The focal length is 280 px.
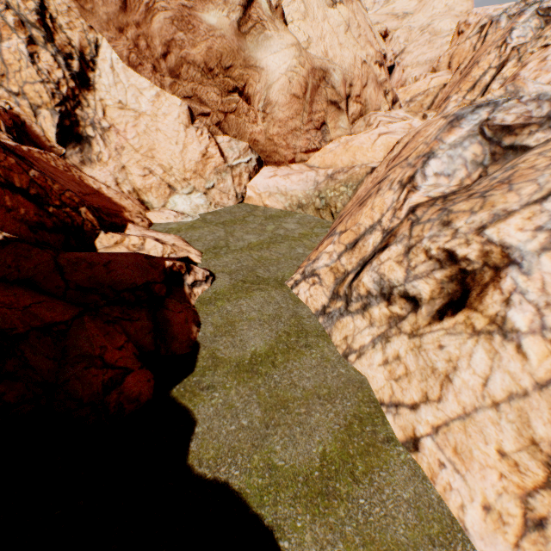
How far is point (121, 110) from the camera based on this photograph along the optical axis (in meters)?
16.0

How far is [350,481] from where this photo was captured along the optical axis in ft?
17.5

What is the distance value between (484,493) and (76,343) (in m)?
8.89

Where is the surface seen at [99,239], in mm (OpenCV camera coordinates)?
(-7090, -1439, 11094)

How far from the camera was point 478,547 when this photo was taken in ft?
15.4

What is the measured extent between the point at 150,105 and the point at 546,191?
19.1 m

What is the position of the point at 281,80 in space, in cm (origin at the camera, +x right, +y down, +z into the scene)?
(40, -1205, 1703)

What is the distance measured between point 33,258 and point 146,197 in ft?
29.5

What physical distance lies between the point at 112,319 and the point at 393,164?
10897 millimetres

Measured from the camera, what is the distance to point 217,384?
685cm

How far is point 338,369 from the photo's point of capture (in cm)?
761

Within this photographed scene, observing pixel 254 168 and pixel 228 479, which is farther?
pixel 254 168

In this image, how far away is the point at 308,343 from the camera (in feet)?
27.2

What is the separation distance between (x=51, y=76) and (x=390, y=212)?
17.8 meters

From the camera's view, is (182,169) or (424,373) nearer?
(424,373)

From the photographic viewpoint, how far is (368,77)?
22406 mm

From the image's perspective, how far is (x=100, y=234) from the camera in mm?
11156

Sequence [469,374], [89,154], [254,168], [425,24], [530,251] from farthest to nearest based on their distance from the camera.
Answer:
1. [425,24]
2. [254,168]
3. [89,154]
4. [469,374]
5. [530,251]

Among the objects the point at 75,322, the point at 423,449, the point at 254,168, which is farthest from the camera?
the point at 254,168

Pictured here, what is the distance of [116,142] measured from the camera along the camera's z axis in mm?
15672

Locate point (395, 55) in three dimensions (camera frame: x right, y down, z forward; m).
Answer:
(21.52, -39.42, 49.38)

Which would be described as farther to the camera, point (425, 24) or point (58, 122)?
point (425, 24)

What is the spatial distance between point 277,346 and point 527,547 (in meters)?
5.95
